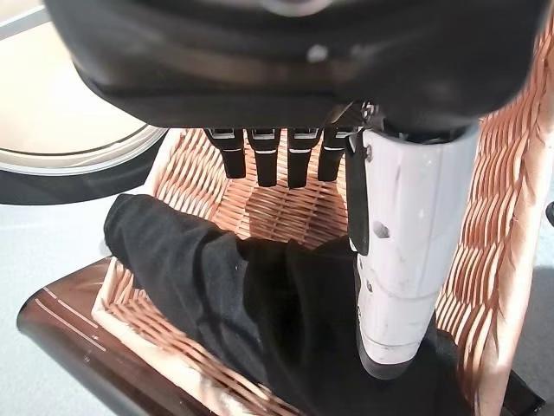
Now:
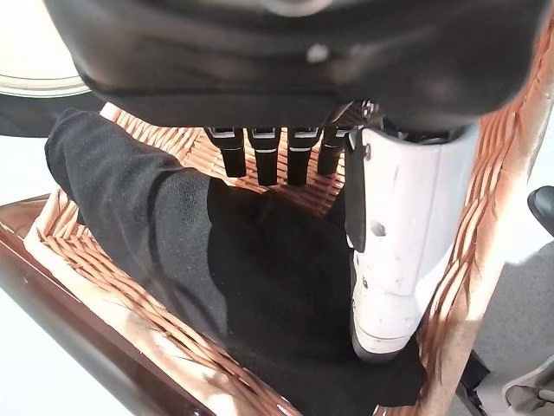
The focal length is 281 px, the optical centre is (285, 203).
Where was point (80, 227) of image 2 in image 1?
[136, 290]
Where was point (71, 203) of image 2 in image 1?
[126, 271]
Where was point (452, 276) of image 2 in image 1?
[480, 321]
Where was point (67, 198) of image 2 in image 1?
[123, 267]
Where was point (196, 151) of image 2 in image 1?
[226, 205]
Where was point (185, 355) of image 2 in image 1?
[248, 409]
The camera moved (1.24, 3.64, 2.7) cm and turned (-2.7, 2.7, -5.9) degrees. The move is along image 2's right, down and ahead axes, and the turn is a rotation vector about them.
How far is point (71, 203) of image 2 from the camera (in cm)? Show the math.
Same point in image 1: (126, 271)
Lens distortion: small
Corrected for the turn = (126, 271) rotated by (2.7, -2.7, 5.9) degrees = (104, 241)
Parallax in y = 241 - 203 = 38 px
Pixels from centre = 241 - 203 = 38 px
Depth = (focal length * move down - pixels from centre * move ahead) / parallax = (281 * 3.64 - 38 * 2.7) / 38 = (1022.84 - 102.6) / 38 = 920.24 / 38 = 24.2 cm
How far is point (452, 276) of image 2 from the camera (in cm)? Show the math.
Same point in image 1: (480, 321)
Lens distortion: small
Corrected for the turn = (480, 321) rotated by (2.7, -2.7, 5.9) degrees = (446, 320)
Parallax in y = 320 - 276 = 44 px
Pixels from centre = 320 - 203 = 117 px
Depth = (focal length * move down - pixels from centre * move ahead) / parallax = (281 * 3.64 - 117 * 2.7) / 44 = (1022.84 - 315.9) / 44 = 706.94 / 44 = 16.1 cm
